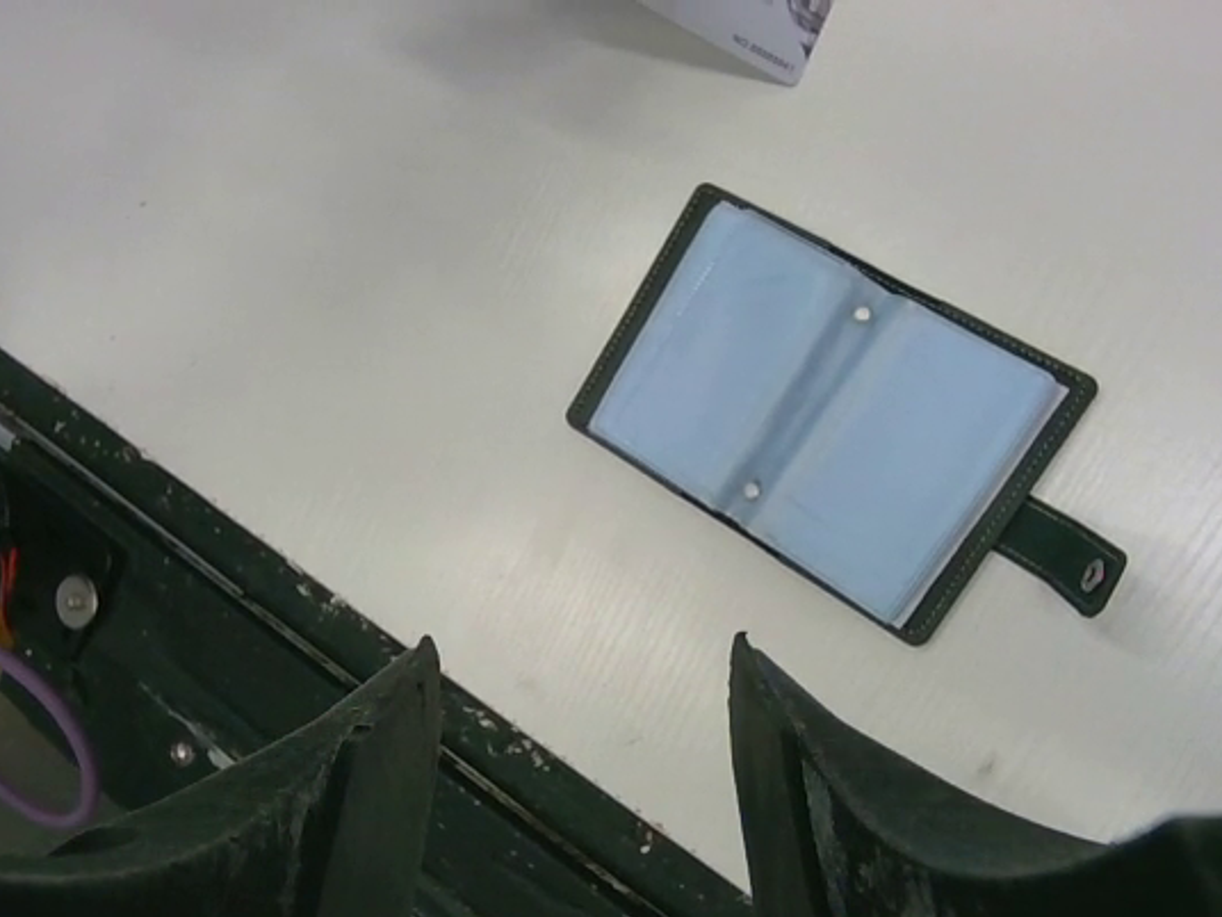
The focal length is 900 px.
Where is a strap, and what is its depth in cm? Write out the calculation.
Position in the image: (1047, 541)
Edge pixels: (1045, 580), (1084, 527)
Span in the image = sqrt((1084 - 1045)^2 + (580 - 527)^2) = 66 px
Actual span ≈ 2.0 cm
Depth = focal length * actual span / span in the image = 900 * 2.0 / 66 = 27.3 cm
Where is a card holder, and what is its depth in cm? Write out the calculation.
Position in the image: (828, 409)
Edge pixels: (636, 299), (1117, 578)
Span in the image = sqrt((1117 - 636)^2 + (578 - 299)^2) = 556 px
Actual span ≈ 19.3 cm
Depth = focal length * actual span / span in the image = 900 * 19.3 / 556 = 31.2 cm
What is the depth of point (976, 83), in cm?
30.1
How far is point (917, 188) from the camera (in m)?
0.307
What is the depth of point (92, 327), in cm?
46.3
